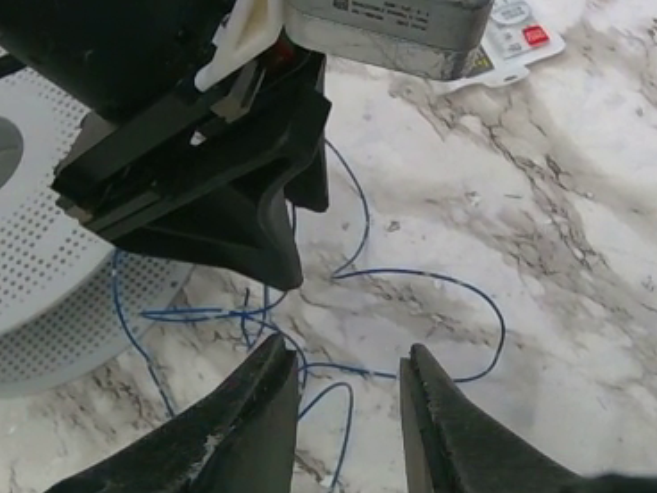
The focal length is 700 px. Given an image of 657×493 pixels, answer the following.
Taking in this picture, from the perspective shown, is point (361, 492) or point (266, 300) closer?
point (361, 492)

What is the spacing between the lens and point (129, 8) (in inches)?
7.19

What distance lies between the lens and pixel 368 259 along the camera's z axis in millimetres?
363

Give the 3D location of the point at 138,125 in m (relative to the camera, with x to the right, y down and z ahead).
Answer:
(-0.051, -0.032, 0.192)

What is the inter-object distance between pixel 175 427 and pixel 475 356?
25.0 centimetres

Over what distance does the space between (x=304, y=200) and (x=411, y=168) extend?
4.14 inches

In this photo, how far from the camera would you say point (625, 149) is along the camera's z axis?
370 millimetres

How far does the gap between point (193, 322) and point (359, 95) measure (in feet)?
0.538

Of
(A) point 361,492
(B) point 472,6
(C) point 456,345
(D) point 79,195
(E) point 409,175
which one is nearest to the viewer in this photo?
(B) point 472,6

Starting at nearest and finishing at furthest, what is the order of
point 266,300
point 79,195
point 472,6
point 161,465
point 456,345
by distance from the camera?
point 161,465, point 472,6, point 79,195, point 456,345, point 266,300

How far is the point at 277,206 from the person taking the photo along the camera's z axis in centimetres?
23.5

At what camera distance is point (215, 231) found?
247mm

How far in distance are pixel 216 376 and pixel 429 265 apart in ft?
0.392

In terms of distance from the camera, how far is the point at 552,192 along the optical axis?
0.365m

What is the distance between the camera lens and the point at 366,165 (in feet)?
1.283

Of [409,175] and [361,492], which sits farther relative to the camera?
[409,175]

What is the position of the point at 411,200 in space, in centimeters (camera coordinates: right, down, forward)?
(4.5, -2.4, 37.5)

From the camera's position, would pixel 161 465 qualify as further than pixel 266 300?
No

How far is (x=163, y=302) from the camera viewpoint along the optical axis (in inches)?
14.49

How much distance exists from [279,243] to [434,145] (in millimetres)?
168

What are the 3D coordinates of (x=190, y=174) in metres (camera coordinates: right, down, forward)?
(-0.039, -0.021, 0.205)

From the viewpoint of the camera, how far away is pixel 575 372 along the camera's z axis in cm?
31.7

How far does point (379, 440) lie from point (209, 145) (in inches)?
6.80
